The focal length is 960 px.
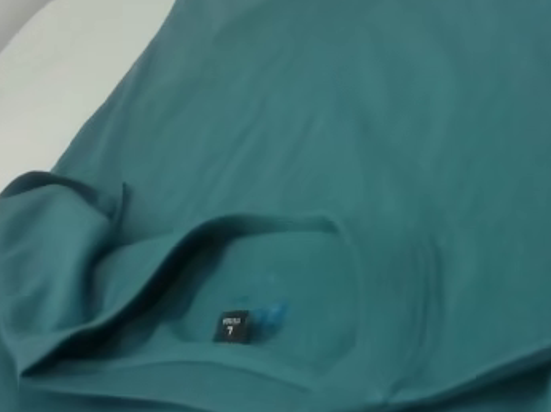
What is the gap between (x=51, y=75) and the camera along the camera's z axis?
841 millimetres

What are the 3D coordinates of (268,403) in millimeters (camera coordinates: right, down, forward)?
(-3, 72, 351)

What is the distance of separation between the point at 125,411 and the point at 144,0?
1.601ft

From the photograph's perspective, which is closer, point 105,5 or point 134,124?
point 134,124

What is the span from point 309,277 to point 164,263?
9.4 centimetres

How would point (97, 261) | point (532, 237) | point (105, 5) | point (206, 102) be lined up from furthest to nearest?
point (105, 5), point (206, 102), point (97, 261), point (532, 237)

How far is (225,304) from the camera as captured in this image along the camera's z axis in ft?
1.366

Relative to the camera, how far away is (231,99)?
0.552m

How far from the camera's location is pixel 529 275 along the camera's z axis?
1.027ft

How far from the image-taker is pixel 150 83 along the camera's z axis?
2.105ft

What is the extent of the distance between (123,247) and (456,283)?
8.62 inches

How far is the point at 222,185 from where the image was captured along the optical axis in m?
0.491

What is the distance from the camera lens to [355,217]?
39.5 cm

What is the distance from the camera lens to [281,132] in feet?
1.605

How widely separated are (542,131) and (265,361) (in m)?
0.136

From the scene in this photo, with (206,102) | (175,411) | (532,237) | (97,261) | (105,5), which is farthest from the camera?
(105,5)

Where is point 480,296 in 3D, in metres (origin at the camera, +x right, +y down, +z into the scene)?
(0.069, 0.031, 0.322)

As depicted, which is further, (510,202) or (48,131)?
(48,131)

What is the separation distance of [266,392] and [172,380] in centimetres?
5.7

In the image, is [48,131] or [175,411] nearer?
[175,411]

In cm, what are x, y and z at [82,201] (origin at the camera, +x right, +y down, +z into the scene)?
(-10.6, -0.3, 54.0)

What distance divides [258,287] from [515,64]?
0.466ft

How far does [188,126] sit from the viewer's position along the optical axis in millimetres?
566
